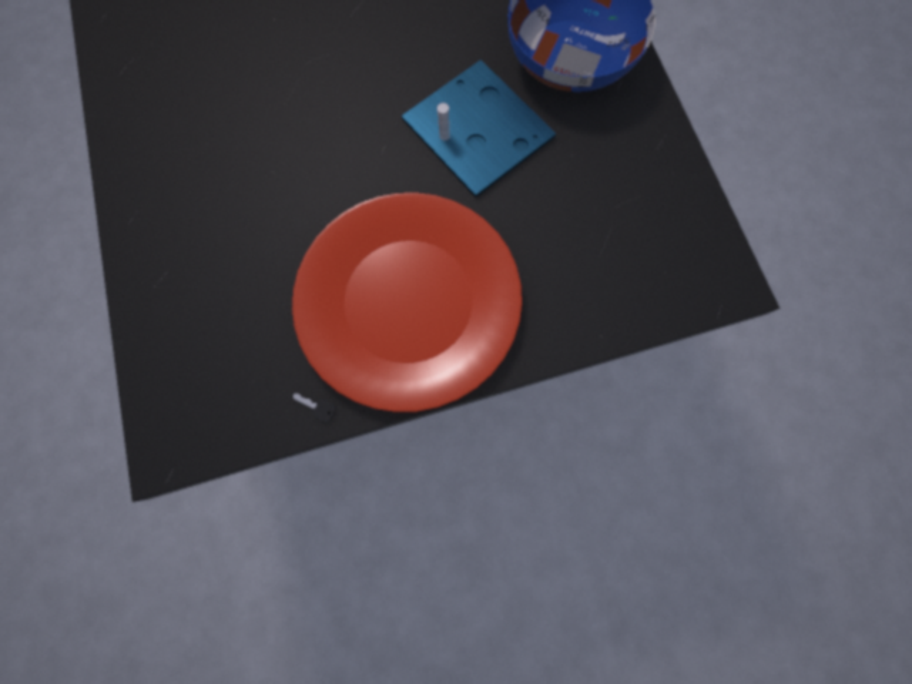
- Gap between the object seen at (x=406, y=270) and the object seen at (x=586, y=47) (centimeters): 18.8
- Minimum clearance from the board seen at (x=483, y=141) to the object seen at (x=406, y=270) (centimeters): 2.9
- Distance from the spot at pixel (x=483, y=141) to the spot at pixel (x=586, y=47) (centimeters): 20.0
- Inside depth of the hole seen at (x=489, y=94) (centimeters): 0.5
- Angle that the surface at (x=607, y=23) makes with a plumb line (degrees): 50
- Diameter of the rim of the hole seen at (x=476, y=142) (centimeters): 2.6
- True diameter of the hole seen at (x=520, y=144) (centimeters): 2.0
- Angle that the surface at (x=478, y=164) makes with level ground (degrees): 0
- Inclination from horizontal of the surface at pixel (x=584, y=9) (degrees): 41
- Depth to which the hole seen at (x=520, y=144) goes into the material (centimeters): 0.5
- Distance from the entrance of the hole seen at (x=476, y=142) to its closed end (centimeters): 0.4
